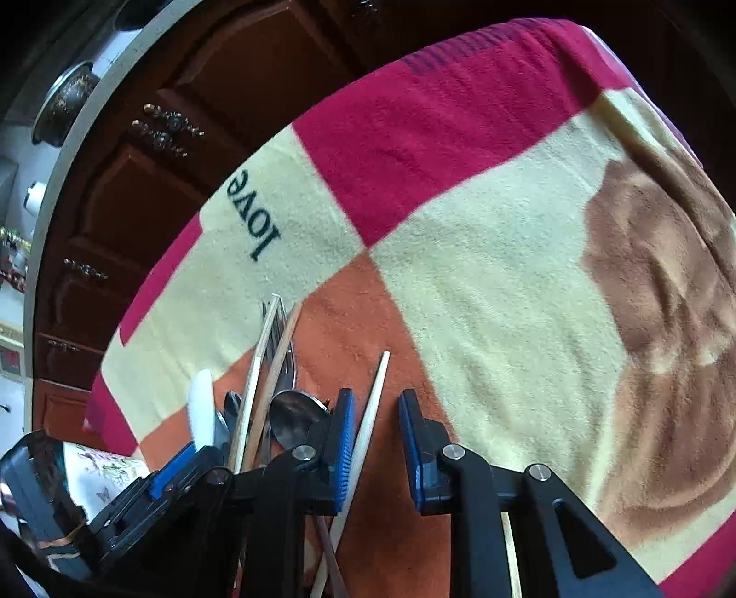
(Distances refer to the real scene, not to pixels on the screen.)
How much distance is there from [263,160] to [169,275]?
0.361 feet

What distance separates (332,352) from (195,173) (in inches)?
21.38

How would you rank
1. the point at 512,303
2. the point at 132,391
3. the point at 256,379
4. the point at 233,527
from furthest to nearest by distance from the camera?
the point at 132,391
the point at 256,379
the point at 512,303
the point at 233,527

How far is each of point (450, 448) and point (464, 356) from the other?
49mm

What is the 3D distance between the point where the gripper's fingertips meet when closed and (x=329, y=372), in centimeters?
3.1

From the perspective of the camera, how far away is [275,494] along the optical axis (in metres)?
0.061

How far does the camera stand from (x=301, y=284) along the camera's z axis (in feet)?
0.516

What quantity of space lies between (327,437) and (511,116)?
18.4 centimetres

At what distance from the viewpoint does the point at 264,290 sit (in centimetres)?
16.3

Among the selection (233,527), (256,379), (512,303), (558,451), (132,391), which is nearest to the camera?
(233,527)

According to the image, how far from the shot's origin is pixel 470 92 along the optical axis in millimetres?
112

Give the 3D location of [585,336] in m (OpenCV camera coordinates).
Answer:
(0.091, 0.004, 0.095)

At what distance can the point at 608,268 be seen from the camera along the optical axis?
95mm

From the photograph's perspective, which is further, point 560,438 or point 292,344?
point 292,344

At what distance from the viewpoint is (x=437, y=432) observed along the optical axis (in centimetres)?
9.2

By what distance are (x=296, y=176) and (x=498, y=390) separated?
5.89 inches

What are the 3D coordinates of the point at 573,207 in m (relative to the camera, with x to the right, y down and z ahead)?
(0.102, -0.060, 0.106)

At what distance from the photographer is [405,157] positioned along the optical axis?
0.425ft

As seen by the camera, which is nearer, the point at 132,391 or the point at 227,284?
the point at 227,284

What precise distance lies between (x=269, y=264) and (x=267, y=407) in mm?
82

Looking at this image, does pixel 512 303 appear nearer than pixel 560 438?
No

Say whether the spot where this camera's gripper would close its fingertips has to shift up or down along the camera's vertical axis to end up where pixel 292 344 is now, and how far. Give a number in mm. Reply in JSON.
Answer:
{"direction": "up", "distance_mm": 26}

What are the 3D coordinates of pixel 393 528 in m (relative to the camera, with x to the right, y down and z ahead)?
(0.010, 0.096, 0.110)

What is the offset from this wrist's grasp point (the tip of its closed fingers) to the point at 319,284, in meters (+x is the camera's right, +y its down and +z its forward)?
(-0.030, -0.060, 0.026)

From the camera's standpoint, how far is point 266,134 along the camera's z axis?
0.431 m

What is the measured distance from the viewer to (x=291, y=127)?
5.23 inches

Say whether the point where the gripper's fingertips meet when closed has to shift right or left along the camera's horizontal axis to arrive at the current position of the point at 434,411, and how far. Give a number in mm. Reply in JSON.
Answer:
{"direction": "right", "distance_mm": 27}
